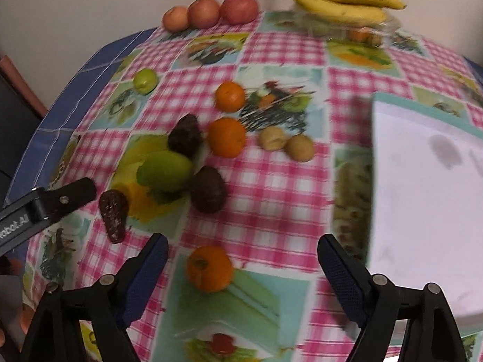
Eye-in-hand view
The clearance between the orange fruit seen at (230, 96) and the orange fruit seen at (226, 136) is 41 millimetres.
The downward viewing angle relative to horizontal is 62 deg.
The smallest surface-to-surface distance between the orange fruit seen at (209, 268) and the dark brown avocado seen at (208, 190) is 31 millimetres.
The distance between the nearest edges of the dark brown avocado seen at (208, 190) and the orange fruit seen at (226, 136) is 16 millimetres.
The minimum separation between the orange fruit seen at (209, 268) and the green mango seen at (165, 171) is 59 millimetres.
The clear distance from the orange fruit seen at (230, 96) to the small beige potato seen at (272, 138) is 51 millimetres.
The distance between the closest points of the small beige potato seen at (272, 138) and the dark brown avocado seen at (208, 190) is 49 millimetres.
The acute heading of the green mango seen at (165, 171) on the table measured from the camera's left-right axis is 2 deg.
